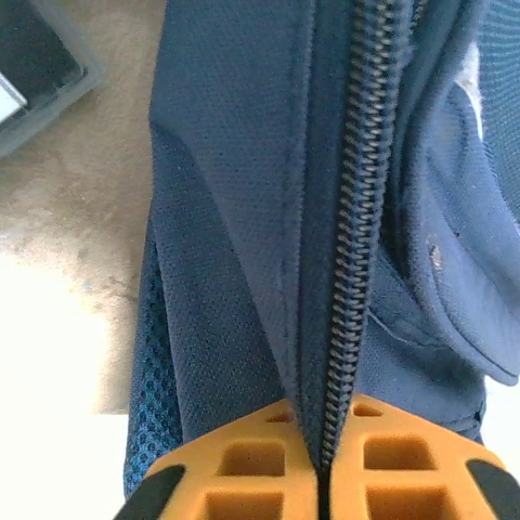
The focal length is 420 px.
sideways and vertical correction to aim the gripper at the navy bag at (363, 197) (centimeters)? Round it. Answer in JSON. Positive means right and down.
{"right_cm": 1, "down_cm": -5}
